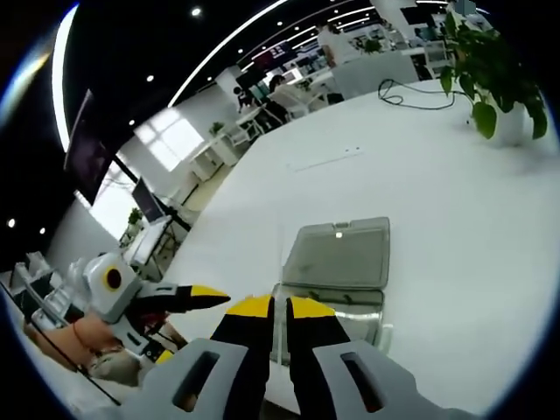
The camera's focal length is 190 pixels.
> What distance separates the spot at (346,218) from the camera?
33.7 centimeters or so.
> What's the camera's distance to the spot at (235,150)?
The depth is 370.6 centimeters.
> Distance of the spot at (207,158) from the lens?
452.2 centimeters from the camera.
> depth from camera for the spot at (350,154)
47.0 centimeters, roughly.
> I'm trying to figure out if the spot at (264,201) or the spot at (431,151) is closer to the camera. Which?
Should be the spot at (431,151).
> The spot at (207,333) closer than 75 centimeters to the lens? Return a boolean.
True
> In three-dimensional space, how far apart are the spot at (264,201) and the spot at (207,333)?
Roughly 39.8 centimeters in a straight line.
